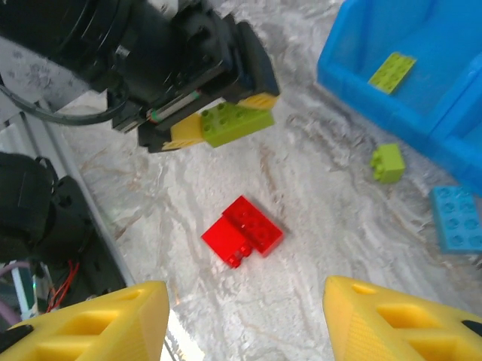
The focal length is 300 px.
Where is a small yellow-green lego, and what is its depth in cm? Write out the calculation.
Pixel: (388, 162)
Opposite edges: (382, 144), (392, 183)
Size in pixels = √((392 − 382)² + (183 − 144)²) = 40 px
Real size ≈ 4.3 cm
Distance from the camera = focal length × real size / size in pixels = 300 × 4.3 / 40 = 32.2 cm
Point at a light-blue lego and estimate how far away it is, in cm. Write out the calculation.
Pixel: (456, 218)
Opposite edges: (452, 186), (462, 253)
Size in pixels = √((462 − 452)² + (253 − 186)²) = 68 px
Real size ≈ 6.5 cm
Distance from the camera = focal length × real size / size in pixels = 300 × 6.5 / 68 = 28.7 cm
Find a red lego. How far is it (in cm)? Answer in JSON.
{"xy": [242, 232], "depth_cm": 30.4}
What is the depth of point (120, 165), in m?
0.412
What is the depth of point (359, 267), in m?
0.288
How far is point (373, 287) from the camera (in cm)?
8.0
